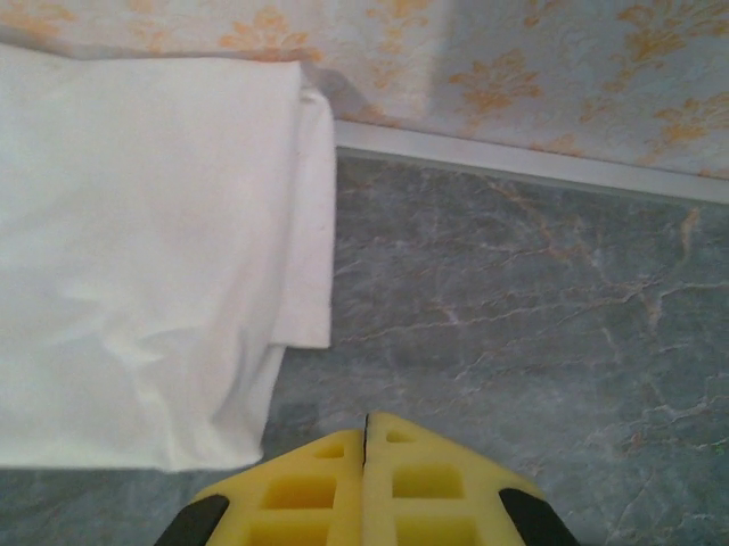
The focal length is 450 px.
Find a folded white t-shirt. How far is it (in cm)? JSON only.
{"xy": [147, 262], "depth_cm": 22.8}
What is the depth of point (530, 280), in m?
0.283
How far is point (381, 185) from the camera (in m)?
0.290
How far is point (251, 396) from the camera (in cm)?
22.9
